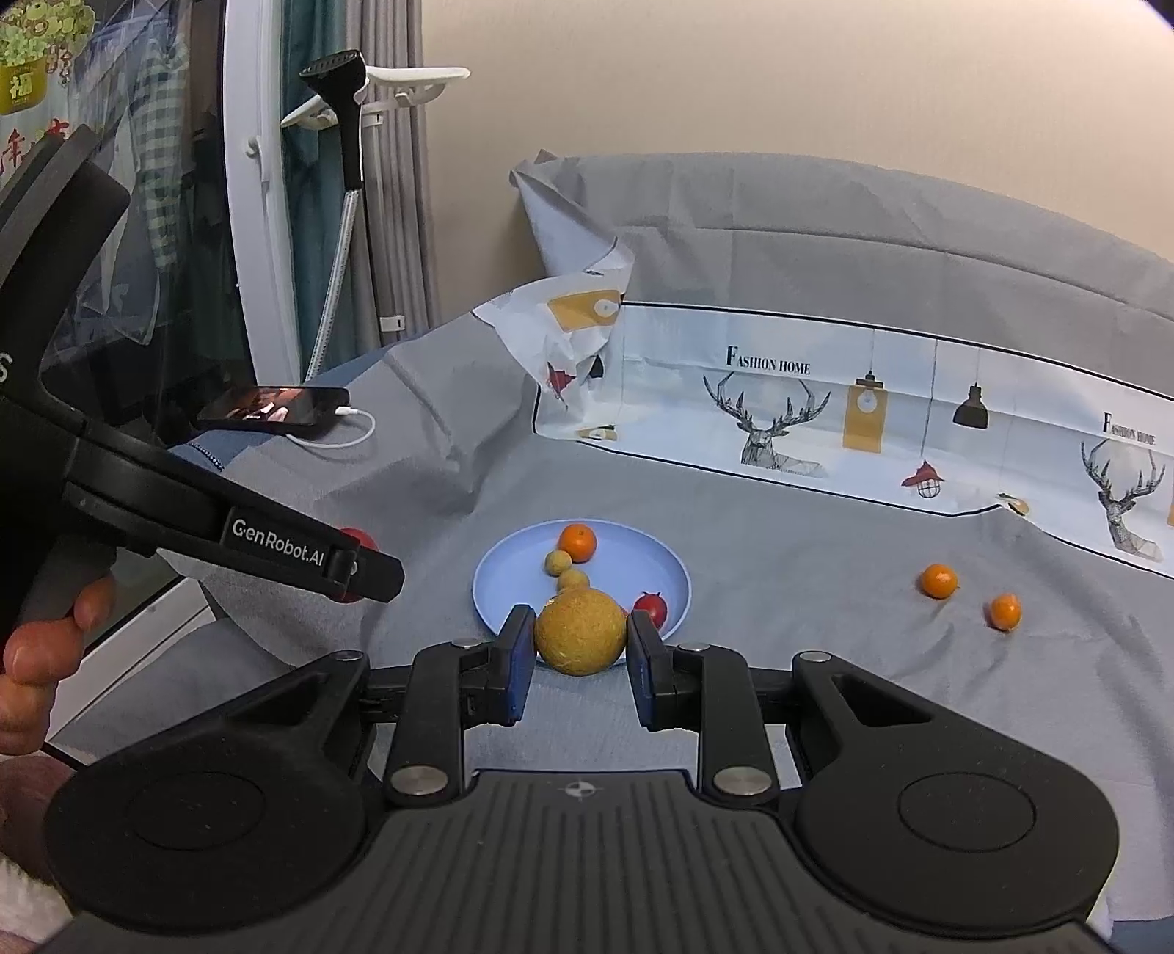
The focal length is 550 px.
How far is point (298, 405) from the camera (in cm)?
47.3
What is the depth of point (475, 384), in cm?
62.2
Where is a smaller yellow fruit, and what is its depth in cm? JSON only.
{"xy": [560, 561], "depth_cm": 52.3}
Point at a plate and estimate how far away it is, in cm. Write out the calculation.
Pixel: (629, 564)
Edge pixels: (475, 573), (690, 583)
Size in pixels = √((690 - 475)² + (583 - 573)²) = 215 px
True size ≈ 19.8 cm
Distance = focal length × true size / size in pixels = 550 × 19.8 / 215 = 50.7 cm
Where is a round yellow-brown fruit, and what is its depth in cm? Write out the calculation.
Pixel: (580, 624)
Edge pixels: (535, 631), (624, 631)
Size in pixels = 624 - 535 = 89 px
True size ≈ 2.1 cm
Distance = focal length × true size / size in pixels = 550 × 2.1 / 89 = 13.0 cm
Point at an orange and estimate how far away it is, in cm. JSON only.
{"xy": [1004, 610], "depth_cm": 42.4}
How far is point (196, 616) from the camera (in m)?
1.021
